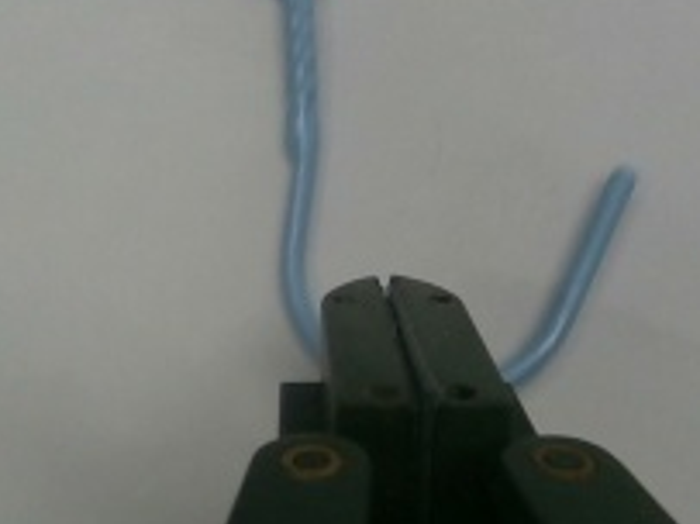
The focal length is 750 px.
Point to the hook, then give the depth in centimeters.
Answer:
(570,287), 12.5 centimeters

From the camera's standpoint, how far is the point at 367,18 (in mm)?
145

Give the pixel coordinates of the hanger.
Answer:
[301, 67]

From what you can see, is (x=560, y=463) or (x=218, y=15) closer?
(x=560, y=463)

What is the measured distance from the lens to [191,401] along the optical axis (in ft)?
0.404

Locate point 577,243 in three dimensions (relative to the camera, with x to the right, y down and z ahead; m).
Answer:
(0.038, -0.003, 0.128)

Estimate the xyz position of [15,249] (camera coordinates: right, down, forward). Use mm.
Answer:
(-61, -2, 134)

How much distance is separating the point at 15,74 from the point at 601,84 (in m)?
0.111

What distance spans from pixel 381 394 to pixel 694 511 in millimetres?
68

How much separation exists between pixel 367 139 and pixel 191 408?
5.7 cm

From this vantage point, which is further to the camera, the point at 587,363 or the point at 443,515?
the point at 587,363

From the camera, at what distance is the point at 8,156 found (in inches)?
5.51

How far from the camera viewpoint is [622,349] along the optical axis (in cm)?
12.2

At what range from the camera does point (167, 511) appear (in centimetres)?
11.7

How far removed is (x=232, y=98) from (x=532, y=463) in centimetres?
9.7

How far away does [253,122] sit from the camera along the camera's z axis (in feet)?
0.457

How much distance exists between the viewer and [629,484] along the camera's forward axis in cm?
6.5

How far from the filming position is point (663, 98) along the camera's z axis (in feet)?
0.446

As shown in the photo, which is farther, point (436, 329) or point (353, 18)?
point (353, 18)
